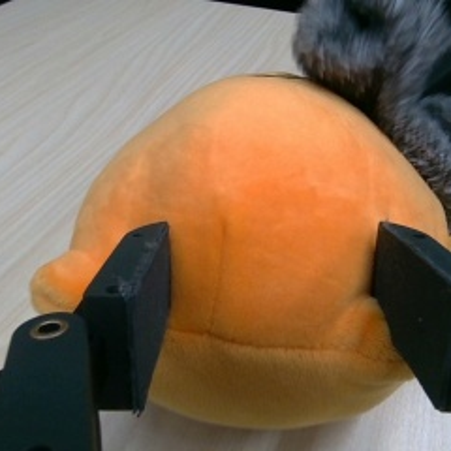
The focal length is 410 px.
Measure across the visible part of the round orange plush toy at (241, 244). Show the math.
Physical span ≈ 9.6 cm
Opposite edges: (120, 151), (411, 376)
Span in pixels = sqrt((411 - 120)^2 + (376 - 151)^2) = 368 px
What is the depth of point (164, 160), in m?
0.102
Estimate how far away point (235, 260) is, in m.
0.092
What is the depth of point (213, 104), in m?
0.106
